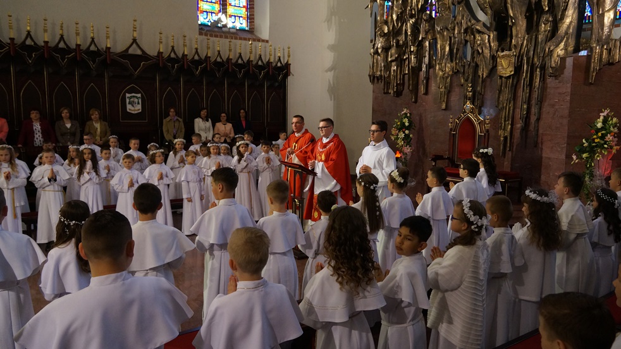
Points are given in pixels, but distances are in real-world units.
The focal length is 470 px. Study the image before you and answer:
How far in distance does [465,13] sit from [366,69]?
587 centimetres

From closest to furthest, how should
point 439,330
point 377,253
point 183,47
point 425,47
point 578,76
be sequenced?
point 439,330
point 377,253
point 578,76
point 425,47
point 183,47

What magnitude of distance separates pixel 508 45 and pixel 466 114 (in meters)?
1.78

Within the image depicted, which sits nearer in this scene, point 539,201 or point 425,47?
point 539,201

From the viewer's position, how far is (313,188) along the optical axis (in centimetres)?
698

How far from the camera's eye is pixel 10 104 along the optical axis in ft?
38.9

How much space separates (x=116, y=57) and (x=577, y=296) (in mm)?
13255

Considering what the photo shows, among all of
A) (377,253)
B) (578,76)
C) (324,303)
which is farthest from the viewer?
(578,76)

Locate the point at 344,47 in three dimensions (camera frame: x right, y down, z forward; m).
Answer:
(1.23, -4.53, 16.73)

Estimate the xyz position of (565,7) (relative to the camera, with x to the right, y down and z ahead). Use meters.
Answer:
(5.04, -3.30, 9.26)

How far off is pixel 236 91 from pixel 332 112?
3848 millimetres

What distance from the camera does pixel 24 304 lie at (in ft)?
11.9

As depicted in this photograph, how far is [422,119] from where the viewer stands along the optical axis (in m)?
12.8

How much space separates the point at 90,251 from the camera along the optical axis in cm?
216

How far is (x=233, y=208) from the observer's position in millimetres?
4309

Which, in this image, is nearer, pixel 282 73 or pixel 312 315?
pixel 312 315

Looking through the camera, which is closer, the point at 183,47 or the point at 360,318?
the point at 360,318

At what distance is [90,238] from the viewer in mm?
2170

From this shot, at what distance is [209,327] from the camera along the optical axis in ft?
8.00

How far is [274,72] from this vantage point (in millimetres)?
15359

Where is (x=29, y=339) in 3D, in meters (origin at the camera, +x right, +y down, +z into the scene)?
(-1.20, 0.70, 2.00)

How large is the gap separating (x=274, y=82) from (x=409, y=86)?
486 cm

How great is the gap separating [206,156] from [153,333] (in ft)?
27.2
